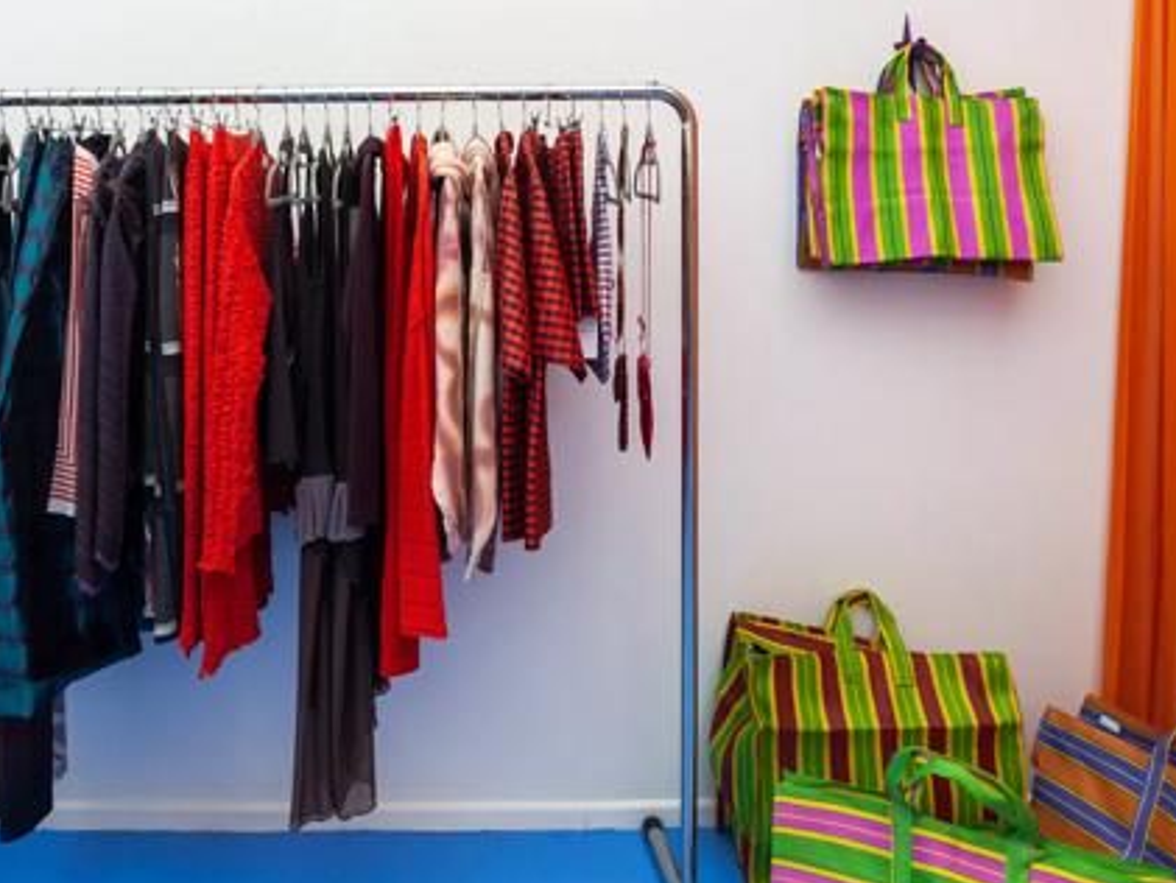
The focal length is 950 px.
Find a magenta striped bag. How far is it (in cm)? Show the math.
Pixel: (923, 174)
Edges: (800, 157), (1048, 194)
Size in pixels = √((1048 − 800)² + (194 − 157)²) = 251 px
Actual size ≈ 53.8 cm
Depth = focal length × actual size ÷ size in pixels = 950 × 53.8 ÷ 251 = 203.6 cm
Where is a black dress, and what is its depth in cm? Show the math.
Pixel: (331, 490)
Edges: (331, 814), (347, 160)
Size in pixels = √((347 − 331)² + (814 − 160)²) = 654 px
Actual size ≈ 116.1 cm
Depth = focal length × actual size ÷ size in pixels = 950 × 116.1 ÷ 654 = 168.6 cm
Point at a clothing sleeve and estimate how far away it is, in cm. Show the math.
Pixel: (115, 375)
Edges: (107, 568), (124, 180)
Size in pixels = √((124 − 107)² + (568 − 180)²) = 388 px
Actual size ≈ 64.1 cm
Depth = focal length × actual size ÷ size in pixels = 950 × 64.1 ÷ 388 = 156.9 cm
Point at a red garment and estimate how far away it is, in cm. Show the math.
Pixel: (398, 300)
Edges: (392, 127), (392, 674)
Size in pixels = 674 − 127 = 547 px
Actual size ≈ 95.2 cm
Depth = focal length × actual size ÷ size in pixels = 950 × 95.2 ÷ 547 = 165.3 cm
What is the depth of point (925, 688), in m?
1.965
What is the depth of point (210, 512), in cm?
154.7
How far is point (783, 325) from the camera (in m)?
2.201
